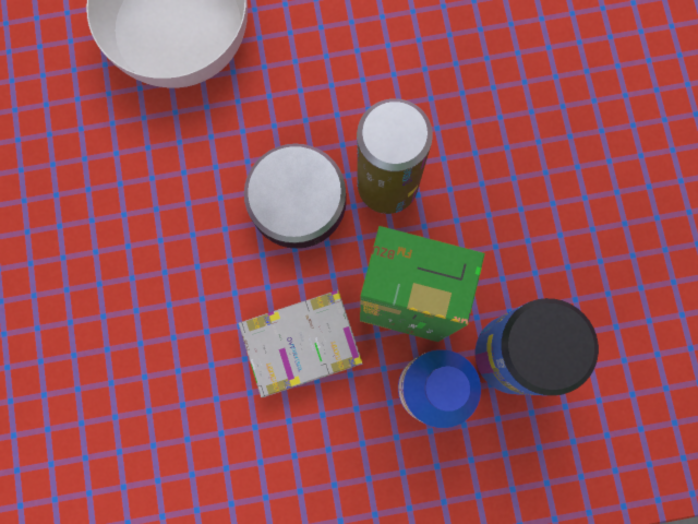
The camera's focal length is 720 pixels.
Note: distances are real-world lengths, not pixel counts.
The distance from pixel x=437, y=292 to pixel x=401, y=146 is 114 millimeters.
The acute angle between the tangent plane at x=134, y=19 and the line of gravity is 90 degrees.
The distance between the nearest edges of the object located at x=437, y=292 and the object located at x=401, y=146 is 49 millimeters.
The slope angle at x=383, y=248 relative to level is 0 degrees.
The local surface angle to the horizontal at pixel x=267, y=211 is 0 degrees.
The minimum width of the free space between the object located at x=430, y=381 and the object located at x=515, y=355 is 14 millimeters.
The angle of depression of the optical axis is 80 degrees.
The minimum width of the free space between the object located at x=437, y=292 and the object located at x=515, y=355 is 31 millimeters.
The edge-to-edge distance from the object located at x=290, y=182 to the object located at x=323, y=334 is 45 millimeters.
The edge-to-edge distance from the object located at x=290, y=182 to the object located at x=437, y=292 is 47 millimeters.
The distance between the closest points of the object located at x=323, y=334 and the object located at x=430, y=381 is 33 millimeters.
